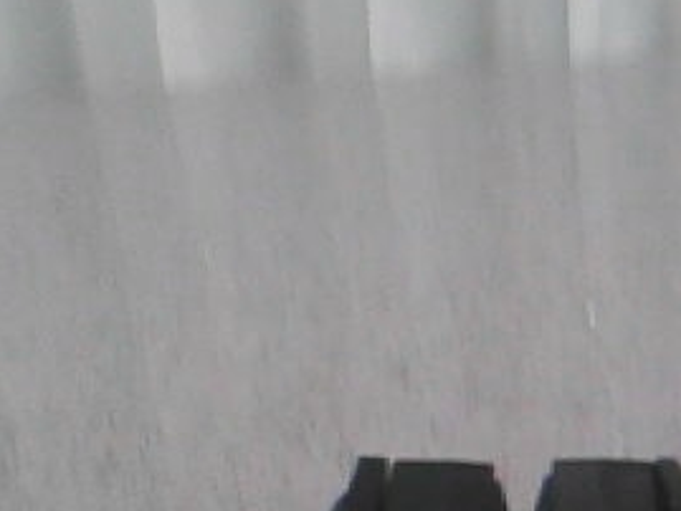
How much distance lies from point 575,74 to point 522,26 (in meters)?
0.06

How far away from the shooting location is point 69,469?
1.163 ft

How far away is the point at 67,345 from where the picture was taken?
0.44 metres

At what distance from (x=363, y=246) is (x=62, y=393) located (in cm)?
14.0

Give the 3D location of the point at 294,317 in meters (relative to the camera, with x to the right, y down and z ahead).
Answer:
(-0.016, 0.022, 0.439)

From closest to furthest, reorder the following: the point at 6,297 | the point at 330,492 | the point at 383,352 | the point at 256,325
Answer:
the point at 330,492 < the point at 383,352 < the point at 256,325 < the point at 6,297

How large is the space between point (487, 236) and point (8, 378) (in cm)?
18.5

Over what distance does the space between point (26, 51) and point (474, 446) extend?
58.1cm

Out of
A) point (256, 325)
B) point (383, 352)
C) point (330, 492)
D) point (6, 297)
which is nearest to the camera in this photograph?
point (330, 492)

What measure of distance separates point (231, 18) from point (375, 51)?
0.306 ft

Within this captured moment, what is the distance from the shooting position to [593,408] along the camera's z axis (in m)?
0.35

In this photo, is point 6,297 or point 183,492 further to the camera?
point 6,297

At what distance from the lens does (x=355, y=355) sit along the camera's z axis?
40.1 cm

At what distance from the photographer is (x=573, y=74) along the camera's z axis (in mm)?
743

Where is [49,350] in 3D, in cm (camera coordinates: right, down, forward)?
(-9.6, 3.2, 43.6)

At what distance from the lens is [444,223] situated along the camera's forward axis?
1.681 ft

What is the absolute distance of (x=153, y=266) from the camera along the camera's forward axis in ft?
1.65

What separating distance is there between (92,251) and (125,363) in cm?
12.2

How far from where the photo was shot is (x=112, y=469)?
35.1 cm

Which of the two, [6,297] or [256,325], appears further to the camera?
[6,297]

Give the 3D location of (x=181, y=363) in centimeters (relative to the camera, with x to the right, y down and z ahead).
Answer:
(-5.1, 3.5, 41.4)

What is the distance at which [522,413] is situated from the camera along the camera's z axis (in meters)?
0.35

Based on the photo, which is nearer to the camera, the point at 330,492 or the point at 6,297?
the point at 330,492
